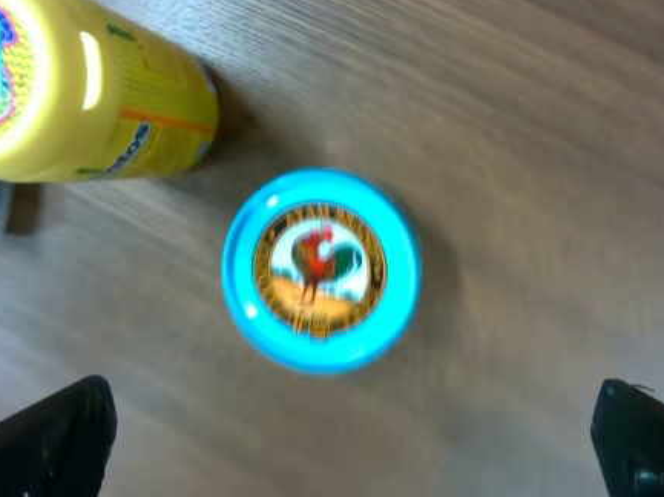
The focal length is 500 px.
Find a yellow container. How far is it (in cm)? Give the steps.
Location: (54, 95)
Edge pixels: (4, 178), (97, 5)
Size in the image = √((97 - 4)² + (178 - 5)²) = 196 px
Real size ≈ 5.2 cm
Distance = focal length · real size / size in the image = 500 · 5.2 / 196 = 13.3 cm
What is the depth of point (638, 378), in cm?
19.7
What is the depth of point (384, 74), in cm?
20.1
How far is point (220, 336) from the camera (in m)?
0.22
